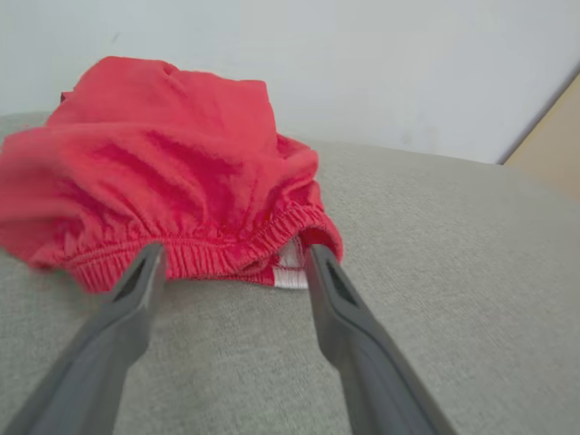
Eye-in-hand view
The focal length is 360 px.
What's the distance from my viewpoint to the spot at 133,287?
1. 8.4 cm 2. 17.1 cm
1.
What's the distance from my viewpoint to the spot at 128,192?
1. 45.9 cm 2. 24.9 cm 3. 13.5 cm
3.
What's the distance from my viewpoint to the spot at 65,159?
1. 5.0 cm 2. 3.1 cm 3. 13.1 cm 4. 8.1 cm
3.
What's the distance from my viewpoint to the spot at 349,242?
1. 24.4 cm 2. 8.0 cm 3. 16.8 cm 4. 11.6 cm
1.
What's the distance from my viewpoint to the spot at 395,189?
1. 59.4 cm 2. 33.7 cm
2.
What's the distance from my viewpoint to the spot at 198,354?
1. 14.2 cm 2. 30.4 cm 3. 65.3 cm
1.
